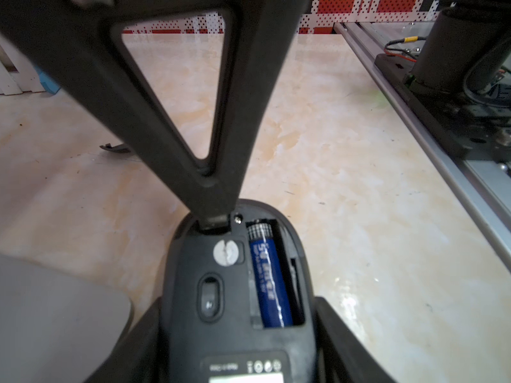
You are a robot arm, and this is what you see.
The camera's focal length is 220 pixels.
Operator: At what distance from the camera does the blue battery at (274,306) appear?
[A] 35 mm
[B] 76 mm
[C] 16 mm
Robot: B
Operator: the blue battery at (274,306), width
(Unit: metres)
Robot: 0.010 m
